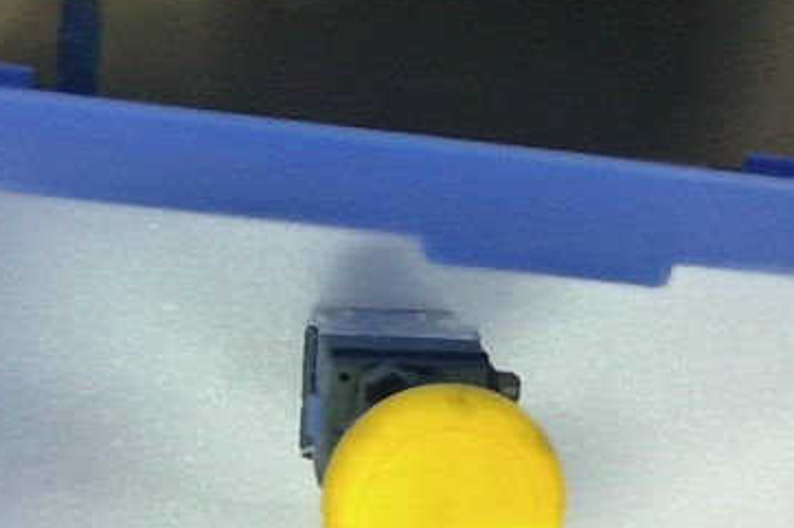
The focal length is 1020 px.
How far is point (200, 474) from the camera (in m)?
0.241
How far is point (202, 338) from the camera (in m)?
0.237
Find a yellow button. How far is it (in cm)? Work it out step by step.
Pixel: (444, 483)
Edges: (325, 514), (563, 488)
Apparent size = sqrt((563 - 325)**2 + (514 - 488)**2) = 239 px
Physical size ~ 3.8 cm
Distance from the camera = focal length * physical size / apparent size = 1020 * 3.8 / 239 = 16.2 cm
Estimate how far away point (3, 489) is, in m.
0.237
